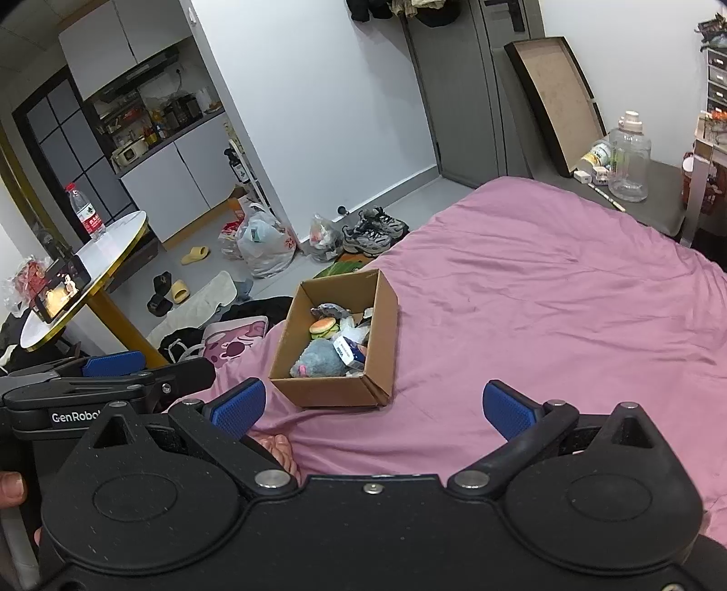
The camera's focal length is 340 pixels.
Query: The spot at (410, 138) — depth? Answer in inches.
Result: 65.6 inches
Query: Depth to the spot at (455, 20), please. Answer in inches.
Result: 41.2 inches
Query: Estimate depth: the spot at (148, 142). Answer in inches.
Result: 79.7 inches
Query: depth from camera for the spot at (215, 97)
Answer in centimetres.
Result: 205.6 centimetres
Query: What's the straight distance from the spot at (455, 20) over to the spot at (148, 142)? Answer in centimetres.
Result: 232.5 centimetres
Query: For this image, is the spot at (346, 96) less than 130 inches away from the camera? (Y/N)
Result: Y
